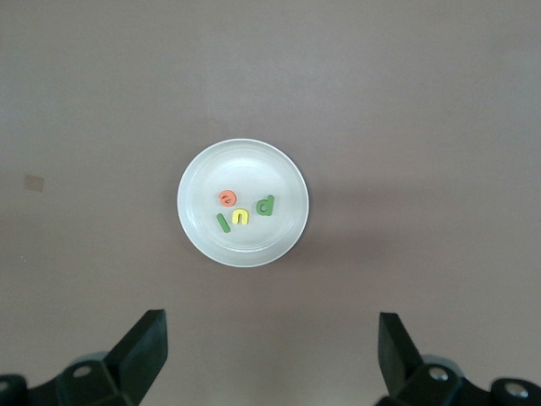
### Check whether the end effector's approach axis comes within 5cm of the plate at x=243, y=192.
No.

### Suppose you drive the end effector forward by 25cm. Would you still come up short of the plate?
Yes.

